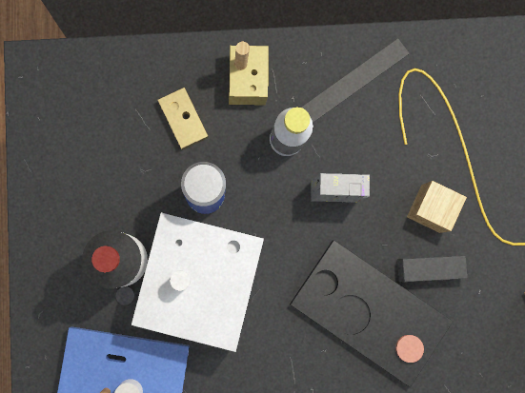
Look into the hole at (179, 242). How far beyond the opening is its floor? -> 11 millimeters
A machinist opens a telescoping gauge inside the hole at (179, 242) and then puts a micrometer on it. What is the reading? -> 9 millimeters
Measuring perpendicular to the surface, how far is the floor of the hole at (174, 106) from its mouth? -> 5 millimeters
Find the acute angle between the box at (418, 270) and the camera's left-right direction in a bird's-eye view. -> 3 deg
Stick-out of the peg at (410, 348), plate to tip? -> 7 millimeters
